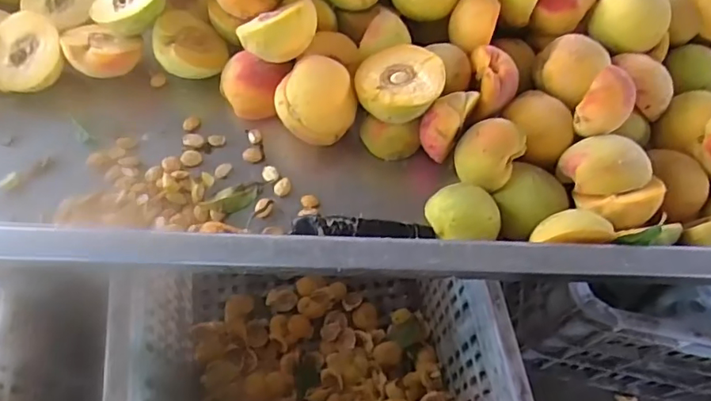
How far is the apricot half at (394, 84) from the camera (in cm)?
41.0
